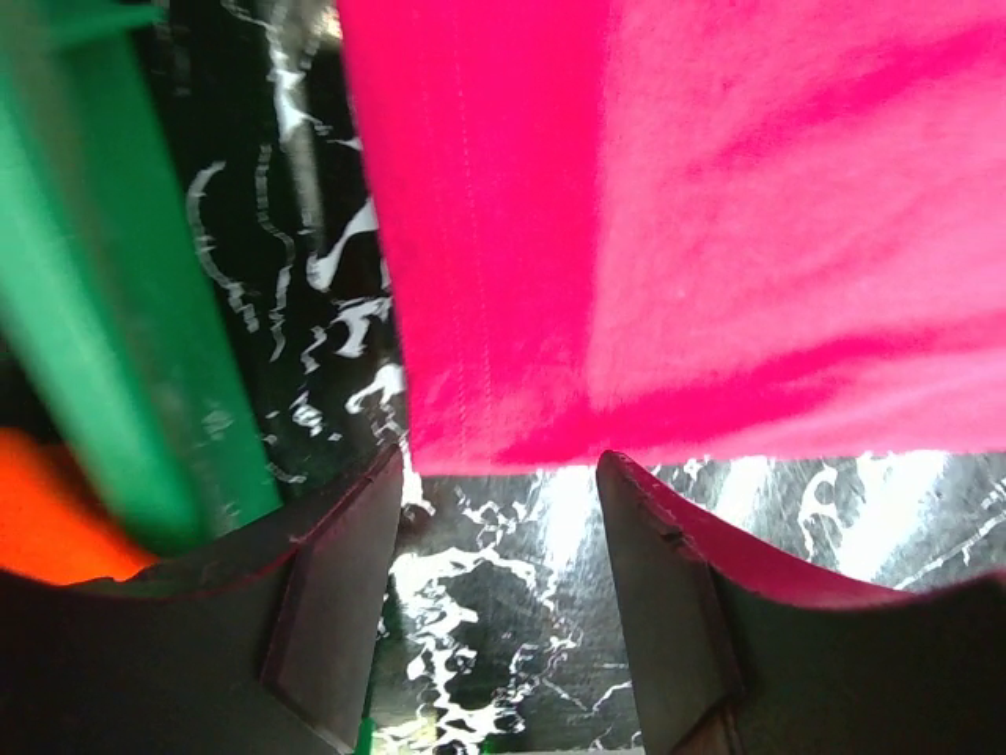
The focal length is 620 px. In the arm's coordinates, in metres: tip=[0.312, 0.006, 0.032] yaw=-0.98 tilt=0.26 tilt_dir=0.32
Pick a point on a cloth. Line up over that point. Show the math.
Cloth: pixel (686, 228)
Going straight down, the gripper lands at: (492, 409)
Offset right in the picture ≈ 0.044 m
Offset up in the picture ≈ 0.051 m
Picture right, in the arm's axes = (cos(yaw), sin(yaw)) = (cos(-0.98), sin(-0.98)) = (0.557, -0.830)
Picture up, in the arm's axes = (-sin(yaw), cos(yaw)) = (0.830, 0.557)
Move = offset right × picture right + offset up × picture up = 0.044 × (0.557, -0.830) + 0.051 × (0.830, 0.557) = (0.067, -0.008) m
Target = tip + move = (0.312, 0.006) + (0.067, -0.008) = (0.379, -0.002) m
Length of the move = √(0.067² + (-0.008)²) = 0.067 m
Lined up before the move (within 0.02 m)? 0.067 ≥ 0.02, so no
